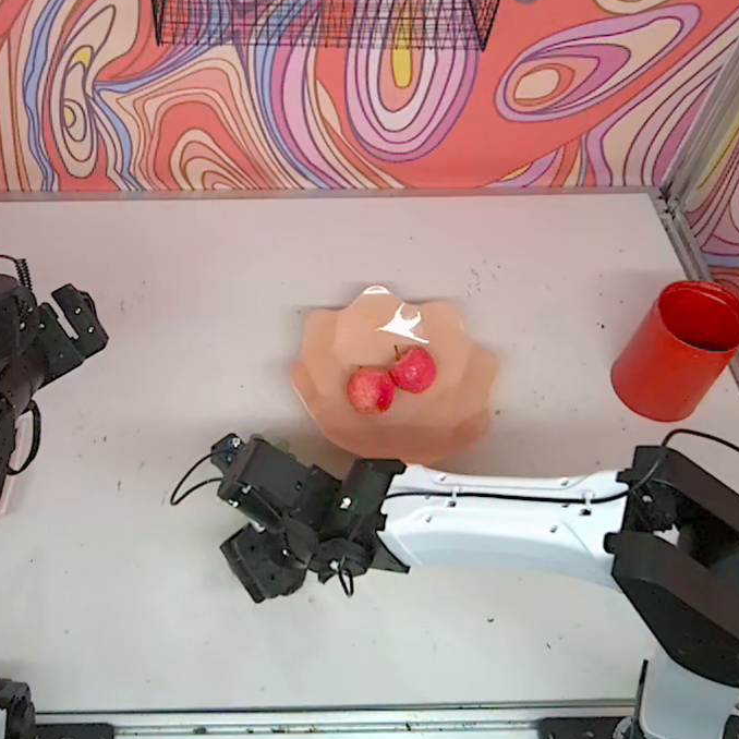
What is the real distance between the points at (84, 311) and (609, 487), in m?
0.448
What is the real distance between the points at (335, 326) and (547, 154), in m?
0.472
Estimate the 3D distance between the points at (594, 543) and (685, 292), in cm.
58.5
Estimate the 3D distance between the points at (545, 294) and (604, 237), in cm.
16.2
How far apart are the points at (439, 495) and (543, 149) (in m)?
0.805
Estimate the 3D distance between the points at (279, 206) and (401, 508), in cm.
74.2
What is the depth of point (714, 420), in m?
0.990
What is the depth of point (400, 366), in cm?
97.5
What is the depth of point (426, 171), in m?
1.251
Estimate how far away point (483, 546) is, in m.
0.551
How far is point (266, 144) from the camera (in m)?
1.218
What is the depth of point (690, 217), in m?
1.274
